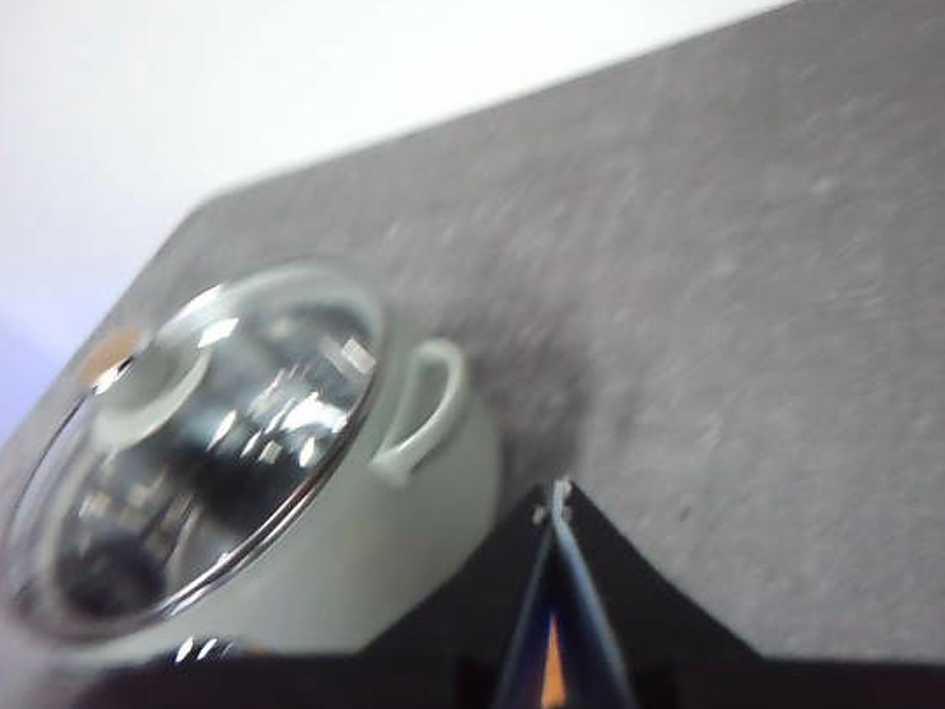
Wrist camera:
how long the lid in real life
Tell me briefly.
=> Approximately 22.1cm.
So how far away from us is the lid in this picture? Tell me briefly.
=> The lid sits about 48.4cm away.
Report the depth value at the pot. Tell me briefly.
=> 49.0cm from the camera.
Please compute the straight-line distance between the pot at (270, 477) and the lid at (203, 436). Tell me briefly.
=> Looks like 4.7cm.
